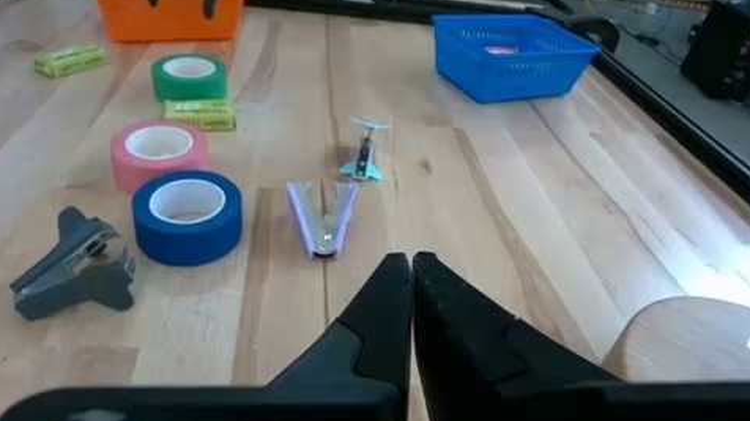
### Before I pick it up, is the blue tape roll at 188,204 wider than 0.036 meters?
yes

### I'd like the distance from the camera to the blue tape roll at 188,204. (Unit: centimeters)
It's 29.7 centimeters away.

